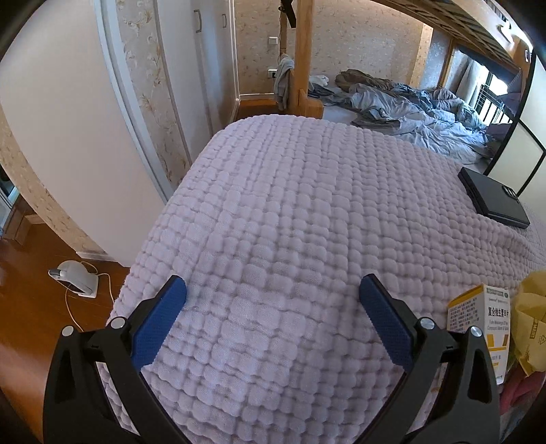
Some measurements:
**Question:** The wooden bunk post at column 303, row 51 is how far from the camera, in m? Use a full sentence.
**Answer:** The wooden bunk post at column 303, row 51 appears at a camera distance of 0.675 meters.

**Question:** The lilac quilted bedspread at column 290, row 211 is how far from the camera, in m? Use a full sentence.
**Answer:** The lilac quilted bedspread at column 290, row 211 appears at a camera distance of 0.144 meters.

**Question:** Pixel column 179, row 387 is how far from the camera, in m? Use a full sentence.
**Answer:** Pixel column 179, row 387 appears at a camera distance of 0.079 meters.

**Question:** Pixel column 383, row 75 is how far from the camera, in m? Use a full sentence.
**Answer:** Pixel column 383, row 75 appears at a camera distance of 1.791 meters.

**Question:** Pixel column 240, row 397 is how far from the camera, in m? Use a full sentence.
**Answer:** Pixel column 240, row 397 appears at a camera distance of 0.078 meters.

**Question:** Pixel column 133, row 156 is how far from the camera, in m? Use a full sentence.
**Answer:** Pixel column 133, row 156 appears at a camera distance of 0.420 meters.

